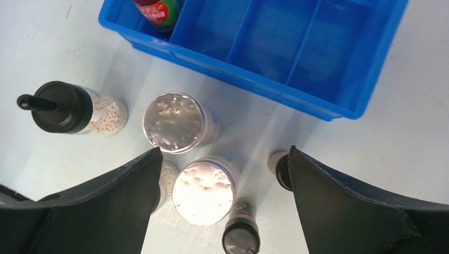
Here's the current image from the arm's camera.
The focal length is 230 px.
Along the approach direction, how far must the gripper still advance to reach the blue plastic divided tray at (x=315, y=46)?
23.3 cm

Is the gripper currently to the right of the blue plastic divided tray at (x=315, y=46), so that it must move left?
No

